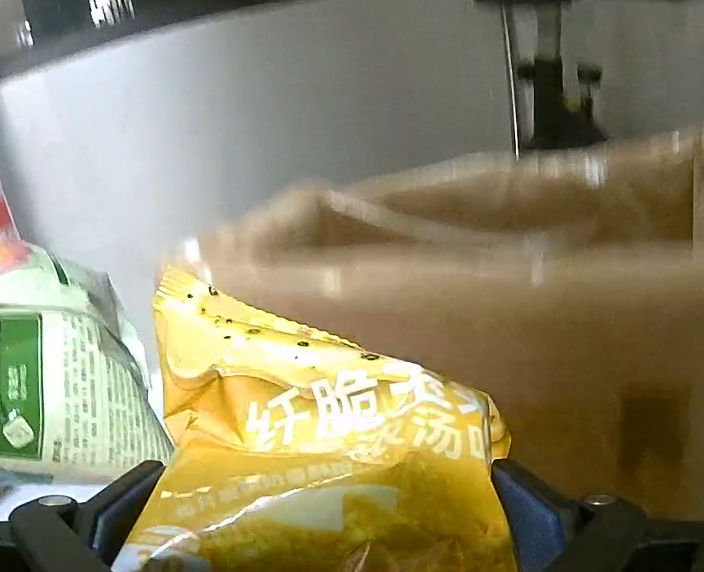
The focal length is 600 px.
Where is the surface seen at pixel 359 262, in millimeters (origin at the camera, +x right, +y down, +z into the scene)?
(3, -9, 239)

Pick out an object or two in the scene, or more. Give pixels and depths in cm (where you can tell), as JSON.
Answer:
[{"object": "yellow snack packet", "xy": [330, 483]}, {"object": "green snack packet", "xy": [4, 377], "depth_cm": 19.5}, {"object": "brown paper bag", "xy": [574, 304], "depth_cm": 20.4}]

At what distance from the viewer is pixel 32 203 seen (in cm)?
109.8

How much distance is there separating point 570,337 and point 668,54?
1.208 meters

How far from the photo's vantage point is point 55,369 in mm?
206

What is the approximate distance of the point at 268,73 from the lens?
128.1 cm

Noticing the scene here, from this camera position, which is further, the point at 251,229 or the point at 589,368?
the point at 251,229

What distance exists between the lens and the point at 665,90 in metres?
1.164

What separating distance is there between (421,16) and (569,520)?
1.513m

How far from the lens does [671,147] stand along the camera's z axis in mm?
342

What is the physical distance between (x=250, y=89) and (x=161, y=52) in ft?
0.694

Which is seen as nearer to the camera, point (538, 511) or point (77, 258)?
point (538, 511)

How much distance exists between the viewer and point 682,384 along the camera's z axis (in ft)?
0.652

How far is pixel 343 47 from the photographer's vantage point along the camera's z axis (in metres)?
1.348

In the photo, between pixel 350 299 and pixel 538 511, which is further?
pixel 350 299

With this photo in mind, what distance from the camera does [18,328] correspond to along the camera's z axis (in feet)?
0.670

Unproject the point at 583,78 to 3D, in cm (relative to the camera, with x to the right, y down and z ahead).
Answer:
(44.7, -40.2, 106.7)

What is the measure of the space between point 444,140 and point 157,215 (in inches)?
28.55
